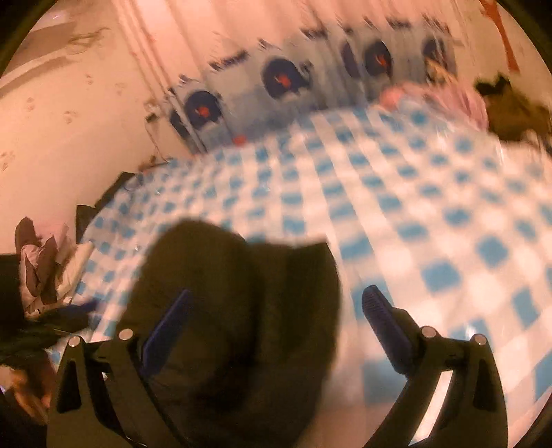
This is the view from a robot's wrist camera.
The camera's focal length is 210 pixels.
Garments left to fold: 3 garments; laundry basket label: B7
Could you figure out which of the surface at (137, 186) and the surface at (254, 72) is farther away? The surface at (137, 186), I'd say.
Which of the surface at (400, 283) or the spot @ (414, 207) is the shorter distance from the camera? Going with the surface at (400, 283).
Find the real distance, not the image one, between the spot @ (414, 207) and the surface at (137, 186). It's about 119.0 cm.
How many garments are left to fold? There are 3 garments left to fold.
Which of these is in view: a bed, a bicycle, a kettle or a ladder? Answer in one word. Bed
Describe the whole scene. A dark piece of cloth lies bunched up on a checked surface in what looks like a bedroom. Two dark gripper fingers reach in from the bottom of the picture, and there is patterned fabric or wallpaper in the background. More cloth items are piled near the edges.
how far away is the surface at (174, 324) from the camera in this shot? It's about 8.5 cm away.
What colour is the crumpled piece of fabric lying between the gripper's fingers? The crumpled fabric is black.
